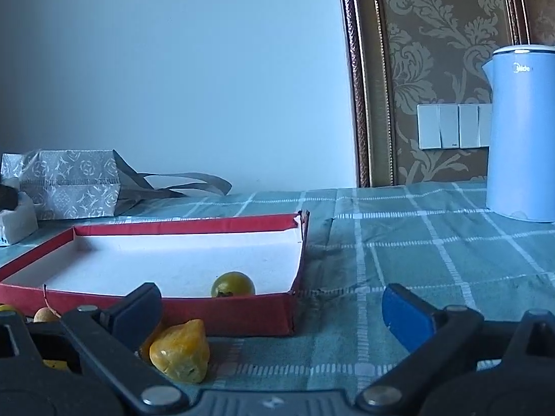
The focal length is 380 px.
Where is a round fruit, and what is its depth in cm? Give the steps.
Pixel: (233, 284)
Opposite edges: (212, 285), (252, 283)
Size in pixels = sqrt((252 - 212)**2 + (285 - 283)**2) = 40 px
True size ~ 3.2 cm
Distance from the camera = focal length * true size / size in pixels = 380 * 3.2 / 40 = 30.4 cm
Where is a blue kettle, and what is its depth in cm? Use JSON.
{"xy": [543, 136], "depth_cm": 38.9}
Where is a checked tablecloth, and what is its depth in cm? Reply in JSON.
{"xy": [487, 259], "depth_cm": 33.5}
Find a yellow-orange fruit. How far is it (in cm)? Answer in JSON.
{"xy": [179, 352], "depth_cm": 20.9}
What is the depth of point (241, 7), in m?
0.789
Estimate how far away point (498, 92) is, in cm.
44.1
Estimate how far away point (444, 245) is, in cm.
38.2
